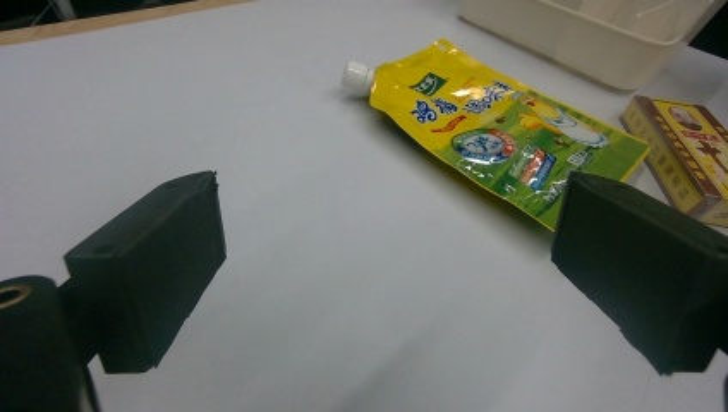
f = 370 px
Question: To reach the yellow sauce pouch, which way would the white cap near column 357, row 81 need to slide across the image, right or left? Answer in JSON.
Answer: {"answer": "right"}

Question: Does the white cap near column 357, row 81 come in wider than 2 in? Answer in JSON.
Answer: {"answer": false}

